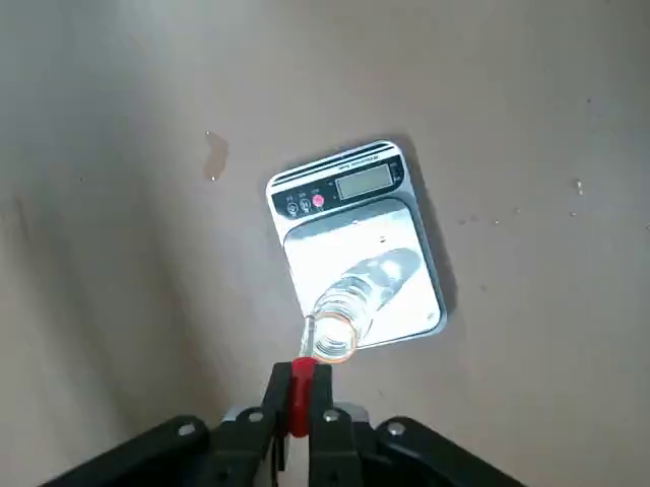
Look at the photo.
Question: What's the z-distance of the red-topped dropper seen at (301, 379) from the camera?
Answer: Roughly 14.2 centimetres.

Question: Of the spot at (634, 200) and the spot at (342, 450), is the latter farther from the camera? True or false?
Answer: false

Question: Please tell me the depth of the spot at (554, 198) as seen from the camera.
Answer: I'd say 37.5 centimetres.

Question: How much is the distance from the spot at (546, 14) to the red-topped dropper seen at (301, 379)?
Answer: The distance is about 38.9 centimetres.

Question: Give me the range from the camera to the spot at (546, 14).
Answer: 34.9 centimetres or so.

